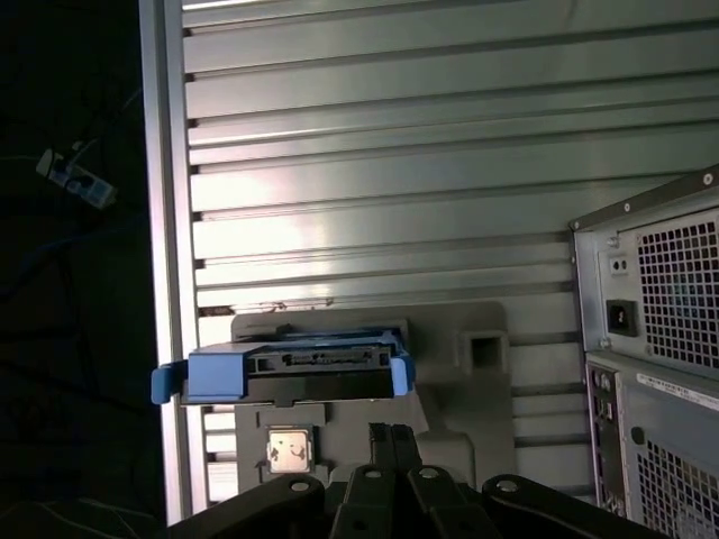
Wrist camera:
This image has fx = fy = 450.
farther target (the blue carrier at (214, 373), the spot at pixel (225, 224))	spot at pixel (225, 224)
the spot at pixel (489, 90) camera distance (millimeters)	358
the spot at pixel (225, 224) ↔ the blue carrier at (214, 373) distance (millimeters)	193
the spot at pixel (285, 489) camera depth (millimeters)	103
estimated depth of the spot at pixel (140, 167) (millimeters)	1228
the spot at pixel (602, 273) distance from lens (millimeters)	327
